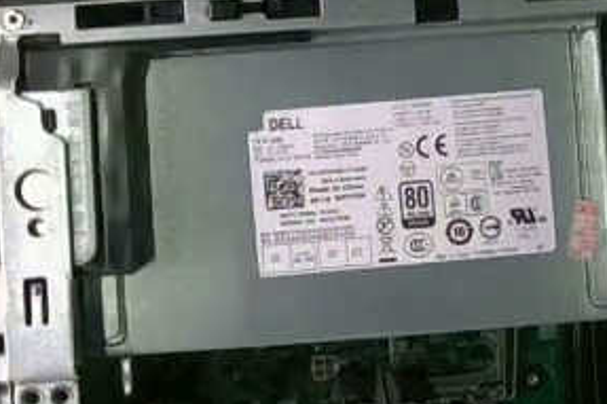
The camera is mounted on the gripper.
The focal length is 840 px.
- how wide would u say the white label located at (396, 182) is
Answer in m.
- 0.041 meters
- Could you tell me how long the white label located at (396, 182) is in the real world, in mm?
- 77 millimeters
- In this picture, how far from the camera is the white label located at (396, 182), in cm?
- 21.5 centimeters
